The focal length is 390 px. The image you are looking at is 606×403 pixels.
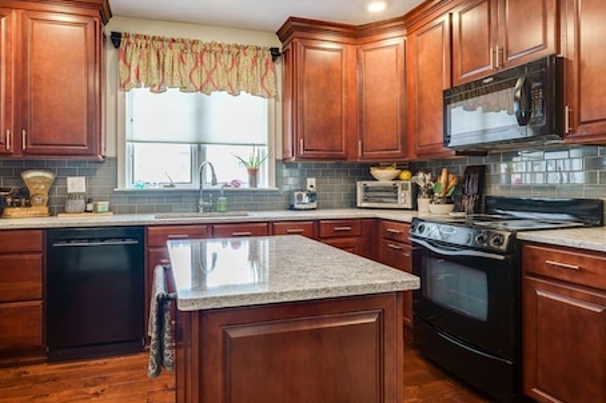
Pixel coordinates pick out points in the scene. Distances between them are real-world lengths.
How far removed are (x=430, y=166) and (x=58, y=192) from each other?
3.18m

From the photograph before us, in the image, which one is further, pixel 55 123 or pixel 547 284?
pixel 55 123

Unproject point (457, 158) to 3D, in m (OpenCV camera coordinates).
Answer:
(1.23, -0.36, 3.29)

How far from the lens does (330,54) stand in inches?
134

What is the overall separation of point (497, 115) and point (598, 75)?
0.52 metres

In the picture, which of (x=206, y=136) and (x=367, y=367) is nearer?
(x=367, y=367)

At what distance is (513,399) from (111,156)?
3120 mm

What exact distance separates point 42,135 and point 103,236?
0.87 metres

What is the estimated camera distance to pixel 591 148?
7.90 ft

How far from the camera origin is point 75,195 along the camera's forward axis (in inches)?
116

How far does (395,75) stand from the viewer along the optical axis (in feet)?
11.1

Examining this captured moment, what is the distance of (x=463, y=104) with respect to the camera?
2731 millimetres

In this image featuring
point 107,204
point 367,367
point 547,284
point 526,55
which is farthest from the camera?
point 107,204

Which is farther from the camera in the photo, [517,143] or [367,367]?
[517,143]

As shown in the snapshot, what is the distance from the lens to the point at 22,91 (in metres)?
2.50

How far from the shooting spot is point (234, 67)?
11.1ft

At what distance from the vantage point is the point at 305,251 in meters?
1.60

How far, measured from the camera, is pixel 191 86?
3220mm

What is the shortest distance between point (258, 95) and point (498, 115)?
1.95 m

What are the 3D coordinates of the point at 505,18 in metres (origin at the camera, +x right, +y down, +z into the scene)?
(1.23, -1.14, 2.47)

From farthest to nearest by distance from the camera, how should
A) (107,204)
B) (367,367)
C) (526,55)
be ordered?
(107,204)
(526,55)
(367,367)

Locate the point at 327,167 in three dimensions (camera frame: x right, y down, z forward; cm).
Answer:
(22, -34, 380)

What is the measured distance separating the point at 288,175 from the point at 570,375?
2436 millimetres
